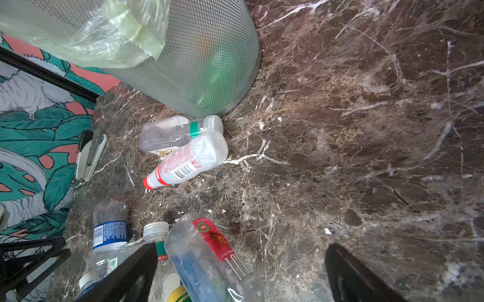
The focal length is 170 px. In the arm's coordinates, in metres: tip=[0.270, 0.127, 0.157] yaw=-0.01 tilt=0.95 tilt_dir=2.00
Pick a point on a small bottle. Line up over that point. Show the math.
Small bottle: at (199, 156)
Where the gripper would land: (297, 237)
Error right in the image ≈ -0.114 m
Error up in the image ≈ 0.103 m
Image right, in the arm's axes = (cos(yaw), sin(yaw)) = (cos(-0.01), sin(-0.01)) = (1.000, -0.010)
Image up, in the arm's axes = (-sin(yaw), cos(yaw)) = (0.010, 1.000)
Move = error right * image right + error up * image up = -0.114 * (1.000, -0.010) + 0.103 * (0.010, 1.000) = (-0.113, 0.104) m
Goal = tip + move = (0.270, 0.127) + (-0.113, 0.104) = (0.157, 0.231) m
Distance to move = sqrt((-0.113)^2 + 0.104^2) = 0.154 m
Lined up before the move (within 0.02 m)? 0.154 >= 0.02, so no
